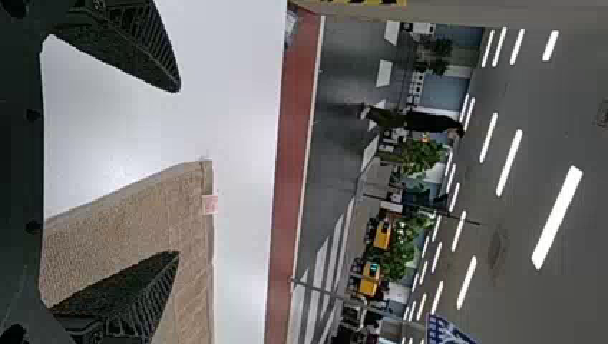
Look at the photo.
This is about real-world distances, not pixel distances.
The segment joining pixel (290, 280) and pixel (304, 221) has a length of 697 mm.
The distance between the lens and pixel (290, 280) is 3605 mm.
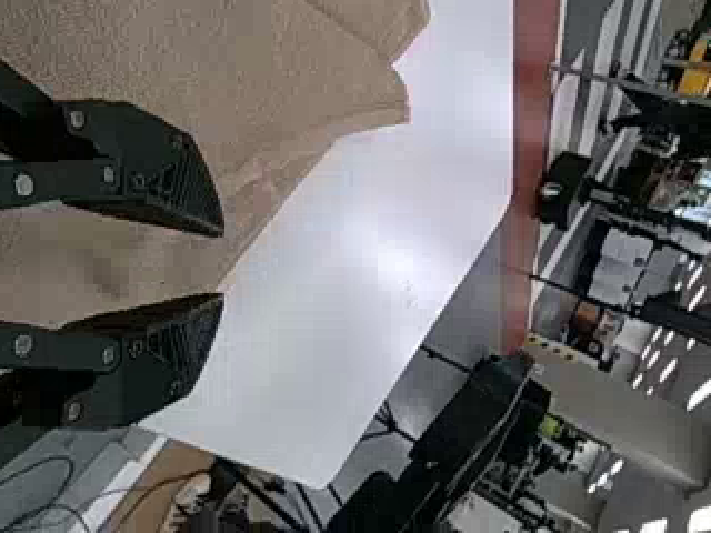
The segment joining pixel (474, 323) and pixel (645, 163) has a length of 5685 mm.
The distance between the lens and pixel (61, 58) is 228 mm.
